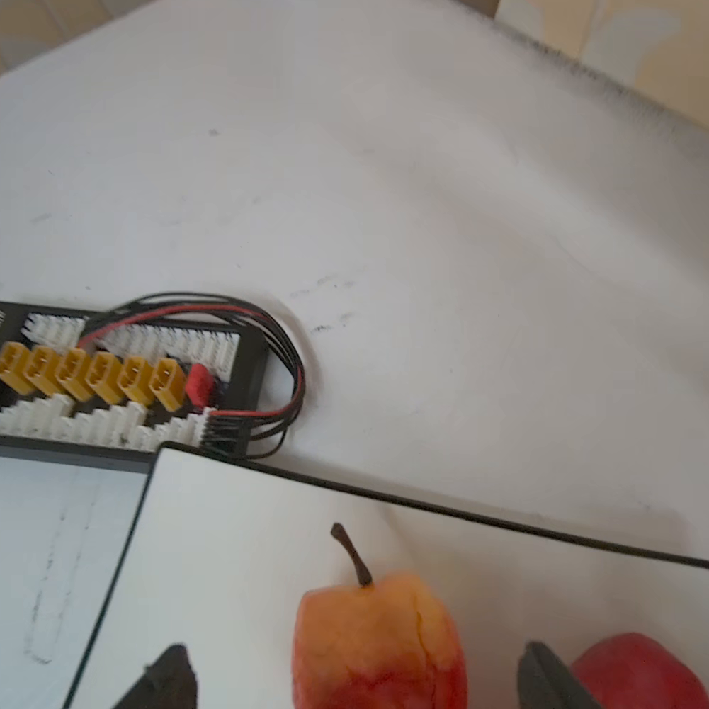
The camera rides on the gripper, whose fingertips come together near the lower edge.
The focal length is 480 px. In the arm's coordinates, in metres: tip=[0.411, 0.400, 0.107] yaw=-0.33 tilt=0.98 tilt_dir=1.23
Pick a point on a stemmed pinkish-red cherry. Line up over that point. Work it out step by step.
Stemmed pinkish-red cherry: pixel (379, 693)
Where the gripper would land: (345, 673)
Error right in the picture ≈ 0.009 m
Error up in the picture ≈ -0.004 m
Picture right, in the arm's axes = (cos(yaw), sin(yaw)) = (cos(-0.33), sin(-0.33)) = (0.946, -0.324)
Picture up, in the arm's axes = (-sin(yaw), cos(yaw)) = (0.324, 0.946)
Move = error right × picture right + error up × picture up = 0.009 × (0.946, -0.324) + (-0.004) × (0.324, 0.946) = (0.007, -0.007) m
Goal = tip + move = (0.411, 0.400) + (0.007, -0.007) = (0.418, 0.393) m
Length of the move = √(0.007² + (-0.007)²) = 0.010 m
Lined up before moving (within 0.02 m)? 0.010 < 0.02, so yes
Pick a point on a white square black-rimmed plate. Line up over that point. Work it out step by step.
White square black-rimmed plate: pixel (219, 545)
Where the gripper would land: (345, 673)
Error right in the picture ≈ -0.047 m
Error up in the picture ≈ 0.041 m
Picture right, in the arm's axes = (cos(yaw), sin(yaw)) = (cos(-0.33), sin(-0.33)) = (0.946, -0.324)
Picture up, in the arm's axes = (-sin(yaw), cos(yaw)) = (0.324, 0.946)
Move = error right × picture right + error up × picture up = -0.047 × (0.946, -0.324) + 0.041 × (0.324, 0.946) = (-0.031, 0.054) m
Goal = tip + move = (0.411, 0.400) + (-0.031, 0.054) = (0.380, 0.454) m
Length of the move = √((-0.031)² + 0.054²) = 0.062 m
Lined up before moving (within 0.02 m)? 0.062 ≥ 0.02, so no
